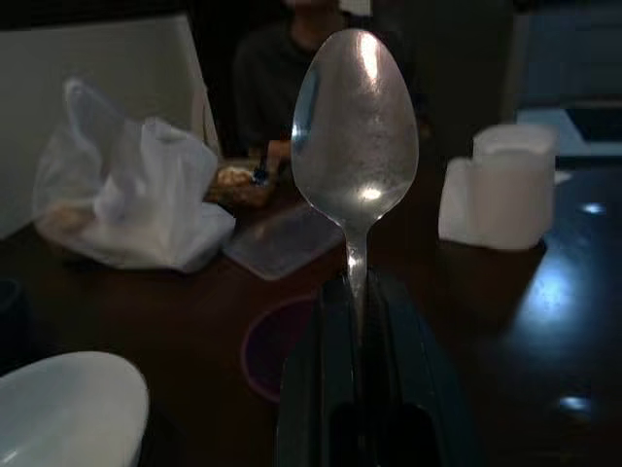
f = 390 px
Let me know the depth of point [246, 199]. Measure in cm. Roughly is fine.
58 centimetres.

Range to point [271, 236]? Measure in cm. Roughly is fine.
50 centimetres.

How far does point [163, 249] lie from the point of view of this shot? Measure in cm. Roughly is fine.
44 centimetres.

